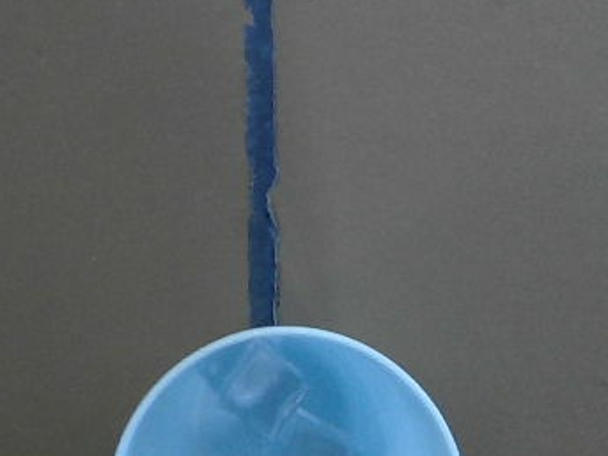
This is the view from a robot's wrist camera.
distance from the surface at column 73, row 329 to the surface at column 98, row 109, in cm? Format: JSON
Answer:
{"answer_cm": 7.1}
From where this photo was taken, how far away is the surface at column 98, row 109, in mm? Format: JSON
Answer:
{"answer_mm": 259}
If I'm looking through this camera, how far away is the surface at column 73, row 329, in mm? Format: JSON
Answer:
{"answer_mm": 259}
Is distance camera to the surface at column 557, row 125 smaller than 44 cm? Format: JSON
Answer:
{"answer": true}
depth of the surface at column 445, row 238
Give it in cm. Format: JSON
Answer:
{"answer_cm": 26.9}
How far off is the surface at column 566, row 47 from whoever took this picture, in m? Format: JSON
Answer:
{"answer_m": 0.272}
